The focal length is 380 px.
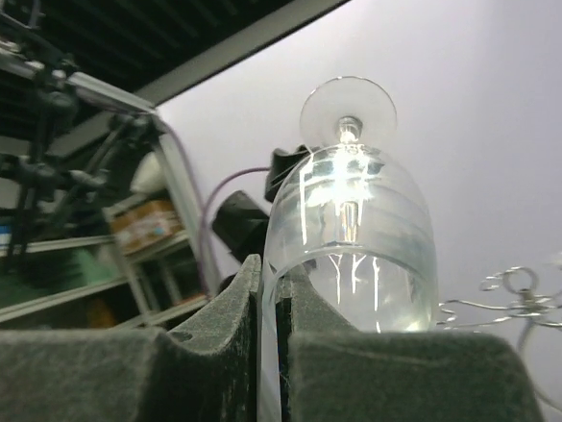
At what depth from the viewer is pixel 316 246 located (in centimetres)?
13.0

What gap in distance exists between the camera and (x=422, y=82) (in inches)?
28.20

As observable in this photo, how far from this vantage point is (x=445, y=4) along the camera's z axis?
70.0cm

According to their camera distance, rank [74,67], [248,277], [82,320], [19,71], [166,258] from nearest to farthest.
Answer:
[248,277] → [19,71] → [74,67] → [82,320] → [166,258]

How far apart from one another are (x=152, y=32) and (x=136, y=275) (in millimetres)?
1584

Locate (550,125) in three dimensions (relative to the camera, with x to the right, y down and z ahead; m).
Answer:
(0.486, -0.154, 0.662)

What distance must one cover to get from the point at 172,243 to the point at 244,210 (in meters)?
1.970

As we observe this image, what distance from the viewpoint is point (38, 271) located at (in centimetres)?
216.6

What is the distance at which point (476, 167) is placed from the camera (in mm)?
697

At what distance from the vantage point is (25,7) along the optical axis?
48.9 cm

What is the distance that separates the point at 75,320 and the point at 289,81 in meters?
2.126

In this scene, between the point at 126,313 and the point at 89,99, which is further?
the point at 126,313

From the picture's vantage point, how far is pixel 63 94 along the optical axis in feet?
1.799

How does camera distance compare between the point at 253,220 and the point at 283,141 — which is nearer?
the point at 253,220

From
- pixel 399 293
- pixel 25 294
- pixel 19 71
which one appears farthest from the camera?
pixel 25 294

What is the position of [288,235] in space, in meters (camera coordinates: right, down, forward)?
(0.003, 0.009, 0.141)

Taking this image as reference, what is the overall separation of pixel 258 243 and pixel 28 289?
2082 millimetres

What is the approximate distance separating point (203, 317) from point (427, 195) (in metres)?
0.704

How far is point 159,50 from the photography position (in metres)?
2.594

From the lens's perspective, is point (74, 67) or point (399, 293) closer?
point (399, 293)

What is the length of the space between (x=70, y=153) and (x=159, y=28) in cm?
129.3

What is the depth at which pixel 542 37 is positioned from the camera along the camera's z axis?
2.159 feet

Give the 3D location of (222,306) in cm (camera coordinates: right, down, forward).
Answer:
(-1.5, 2.4, 9.4)
